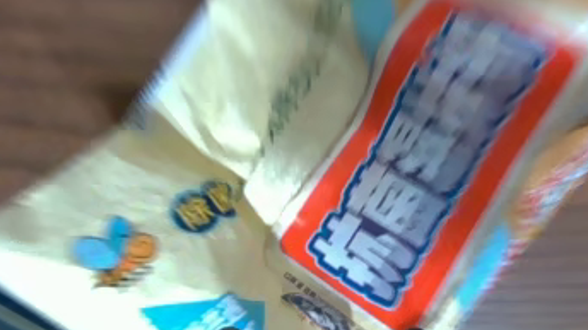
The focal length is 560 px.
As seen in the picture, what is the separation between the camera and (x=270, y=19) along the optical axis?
150 mm

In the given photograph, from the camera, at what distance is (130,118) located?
18.2cm

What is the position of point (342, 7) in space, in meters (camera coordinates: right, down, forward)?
(0.013, -0.040, 0.141)

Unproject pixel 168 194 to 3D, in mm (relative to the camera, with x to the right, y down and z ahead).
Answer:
(-36, 8, 163)

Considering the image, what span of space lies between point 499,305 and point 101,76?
0.492 feet

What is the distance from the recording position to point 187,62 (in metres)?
0.163

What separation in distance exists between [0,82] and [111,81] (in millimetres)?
40

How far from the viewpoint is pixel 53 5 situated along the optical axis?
18.5cm

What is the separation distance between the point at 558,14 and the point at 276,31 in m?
0.070

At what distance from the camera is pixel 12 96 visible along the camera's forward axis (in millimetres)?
191

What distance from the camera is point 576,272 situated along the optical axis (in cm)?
17.1

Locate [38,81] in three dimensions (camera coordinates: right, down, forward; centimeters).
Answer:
(-8.6, -2.8, 18.9)

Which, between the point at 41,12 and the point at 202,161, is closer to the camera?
the point at 202,161

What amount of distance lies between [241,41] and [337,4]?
0.029m

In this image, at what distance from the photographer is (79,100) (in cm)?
18.8

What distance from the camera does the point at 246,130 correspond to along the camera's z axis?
0.154 m

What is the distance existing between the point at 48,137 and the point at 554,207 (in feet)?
0.548

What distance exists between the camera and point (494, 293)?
176 mm
